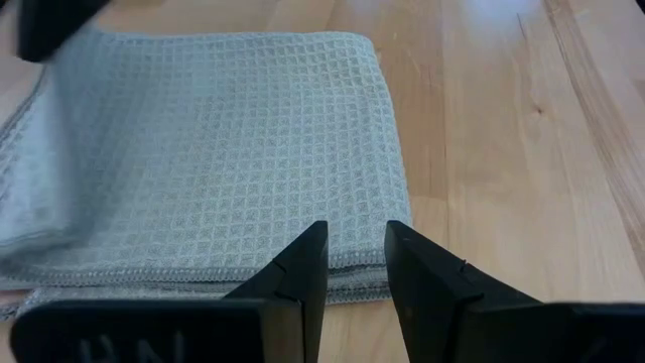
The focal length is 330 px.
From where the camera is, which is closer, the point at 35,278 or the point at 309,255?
the point at 309,255

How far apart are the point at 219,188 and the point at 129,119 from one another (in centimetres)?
7.4

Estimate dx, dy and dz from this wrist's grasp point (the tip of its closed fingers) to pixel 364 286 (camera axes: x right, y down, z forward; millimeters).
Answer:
(7, 27, 37)

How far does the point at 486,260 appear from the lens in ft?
0.540

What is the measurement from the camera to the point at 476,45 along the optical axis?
27.5cm

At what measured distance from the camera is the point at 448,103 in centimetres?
23.1

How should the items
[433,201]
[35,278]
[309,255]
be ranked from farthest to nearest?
[433,201], [35,278], [309,255]

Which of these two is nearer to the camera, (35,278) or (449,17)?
(35,278)

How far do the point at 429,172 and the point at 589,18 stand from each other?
0.273 m

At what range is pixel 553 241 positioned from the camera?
0.568 ft

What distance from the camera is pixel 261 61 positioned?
219mm

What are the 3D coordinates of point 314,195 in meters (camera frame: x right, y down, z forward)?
(-0.005, 0.005, 0.164)

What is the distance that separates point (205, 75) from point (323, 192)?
0.116 m

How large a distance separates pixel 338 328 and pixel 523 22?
0.320 meters

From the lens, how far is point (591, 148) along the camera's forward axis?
0.214 metres

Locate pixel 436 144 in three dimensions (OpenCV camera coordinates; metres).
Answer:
(0.071, -0.025, 0.208)

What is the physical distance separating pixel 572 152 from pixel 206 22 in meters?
0.294

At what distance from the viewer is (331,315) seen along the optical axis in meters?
0.146

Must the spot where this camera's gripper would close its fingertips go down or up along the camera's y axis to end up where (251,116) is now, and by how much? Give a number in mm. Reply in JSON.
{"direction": "up", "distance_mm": 60}

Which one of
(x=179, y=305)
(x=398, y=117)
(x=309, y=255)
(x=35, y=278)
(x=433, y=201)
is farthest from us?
(x=398, y=117)

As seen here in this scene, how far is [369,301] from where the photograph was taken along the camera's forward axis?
150 mm

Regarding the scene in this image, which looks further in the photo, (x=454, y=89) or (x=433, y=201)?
(x=454, y=89)

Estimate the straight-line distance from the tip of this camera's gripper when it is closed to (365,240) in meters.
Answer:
0.038

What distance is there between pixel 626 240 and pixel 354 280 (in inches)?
6.11

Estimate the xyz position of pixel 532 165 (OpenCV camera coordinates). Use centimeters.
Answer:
(13.0, -1.2, 20.3)

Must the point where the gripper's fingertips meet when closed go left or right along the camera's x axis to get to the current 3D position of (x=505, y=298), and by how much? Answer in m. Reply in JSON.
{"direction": "right", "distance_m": 0.022}

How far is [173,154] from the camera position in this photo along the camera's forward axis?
6.97 inches
